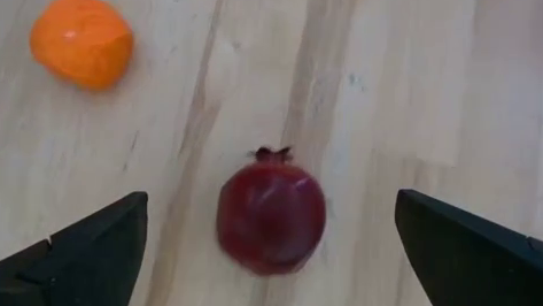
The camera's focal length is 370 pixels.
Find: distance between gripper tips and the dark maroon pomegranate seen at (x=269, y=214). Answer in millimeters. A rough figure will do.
31

